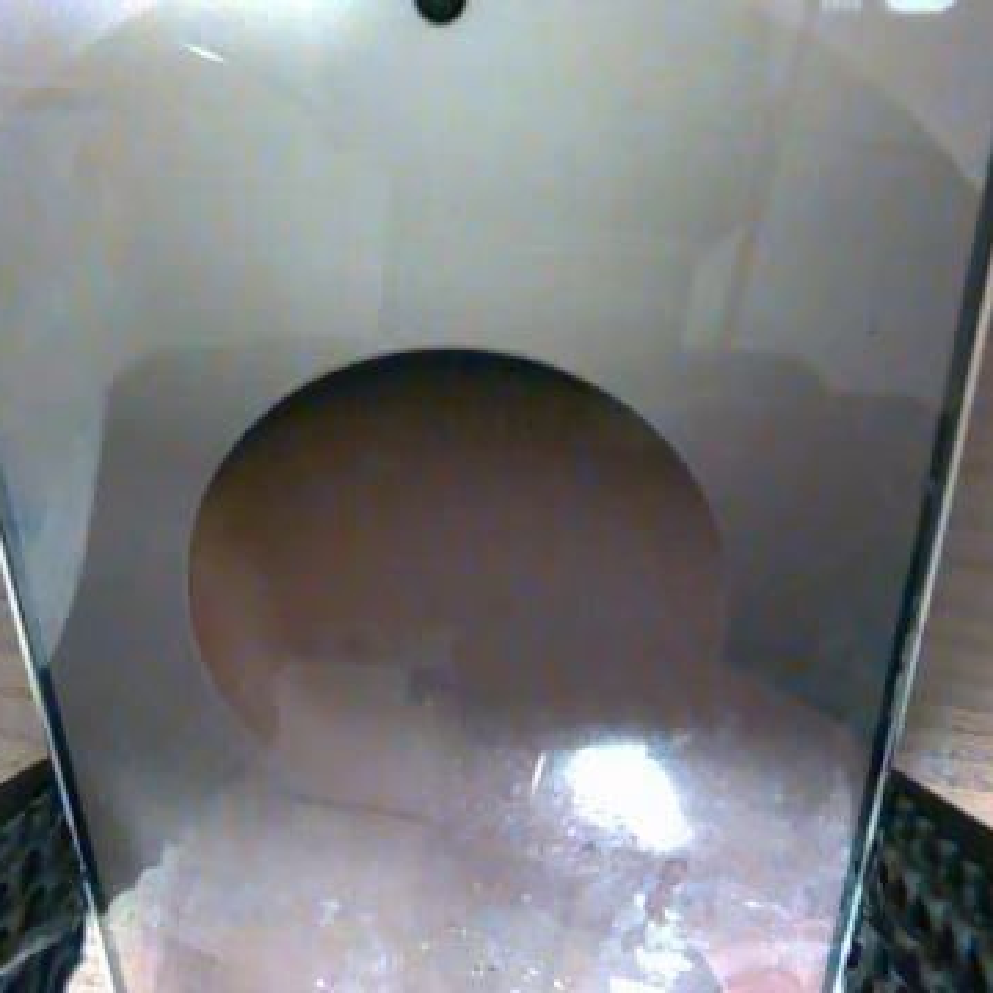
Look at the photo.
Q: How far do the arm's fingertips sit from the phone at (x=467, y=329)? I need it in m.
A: 0.053 m.
